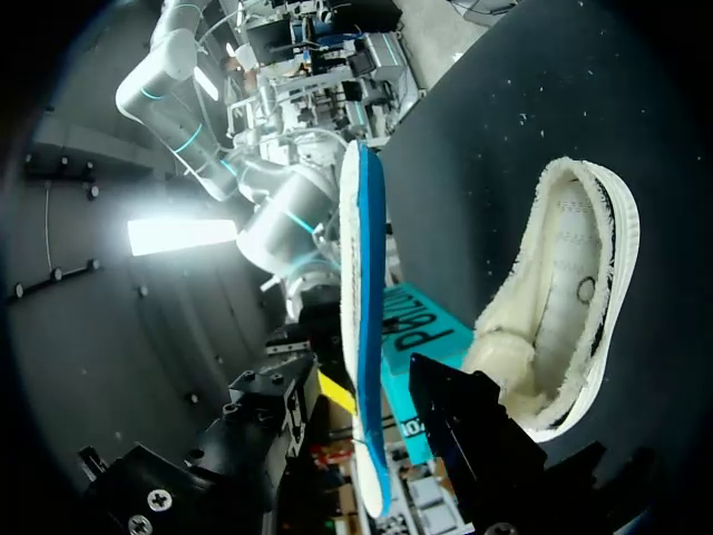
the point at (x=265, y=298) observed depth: 5.95 m.
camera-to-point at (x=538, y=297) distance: 0.16 m.
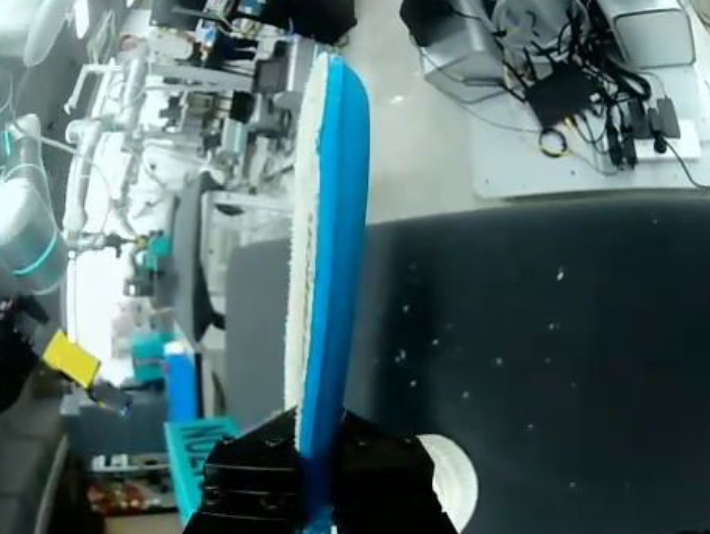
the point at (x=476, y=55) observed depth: 0.68 m.
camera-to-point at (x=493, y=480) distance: 0.17 m.
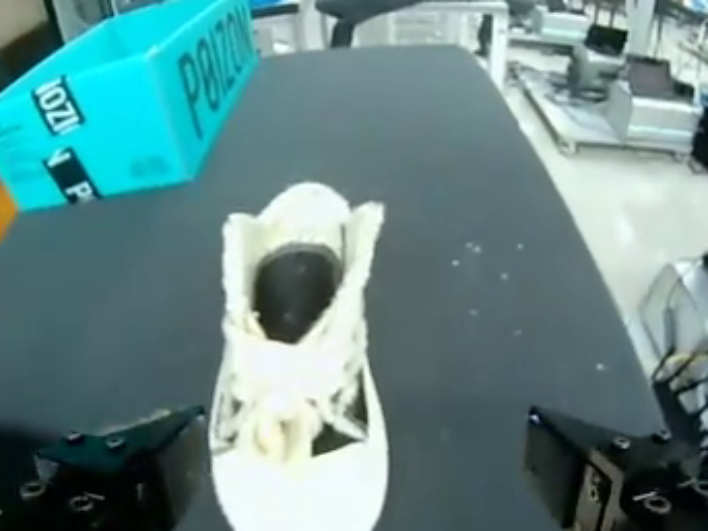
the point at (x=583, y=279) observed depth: 0.31 m.
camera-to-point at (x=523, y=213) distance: 0.37 m.
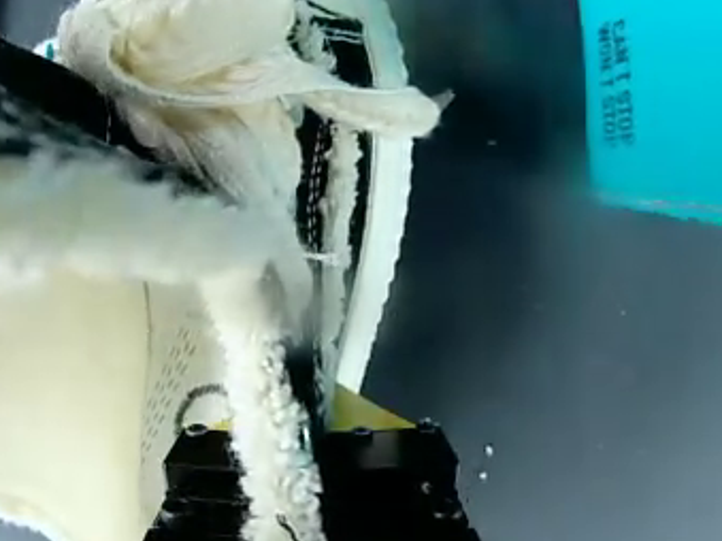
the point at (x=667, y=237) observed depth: 0.17 m.
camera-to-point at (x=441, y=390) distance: 0.19 m.
